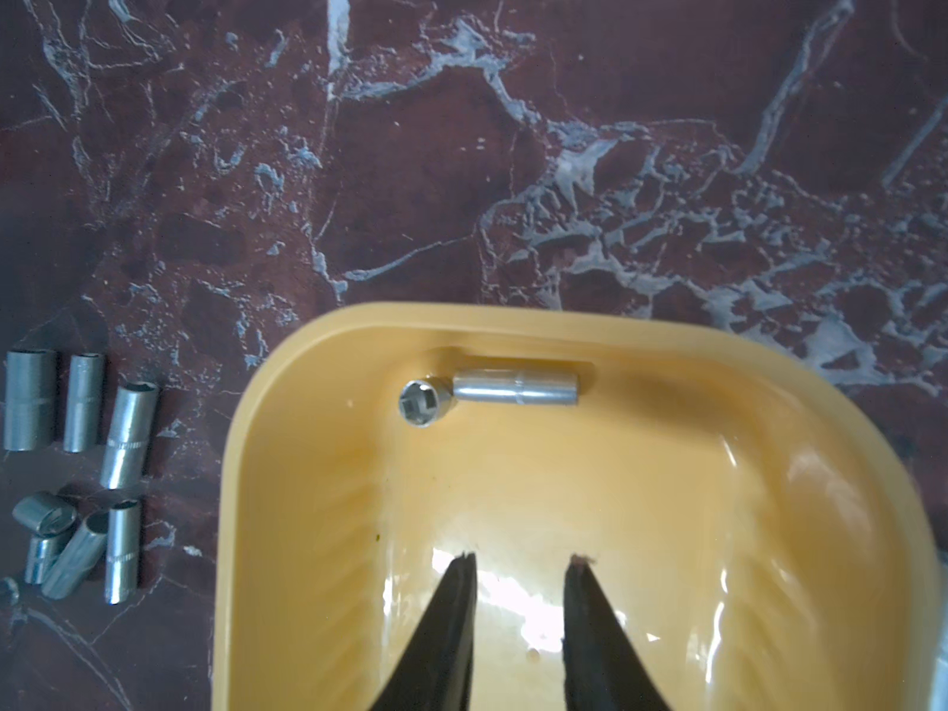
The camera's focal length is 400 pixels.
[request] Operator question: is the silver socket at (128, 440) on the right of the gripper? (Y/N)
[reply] N
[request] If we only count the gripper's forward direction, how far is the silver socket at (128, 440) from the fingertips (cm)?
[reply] roughly 8.8 cm
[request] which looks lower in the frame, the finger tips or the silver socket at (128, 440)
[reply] the finger tips
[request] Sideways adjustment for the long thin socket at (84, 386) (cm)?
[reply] left by 21.7 cm
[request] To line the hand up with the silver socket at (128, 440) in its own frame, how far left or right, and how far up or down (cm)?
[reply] left by 18.6 cm; down by 3.3 cm
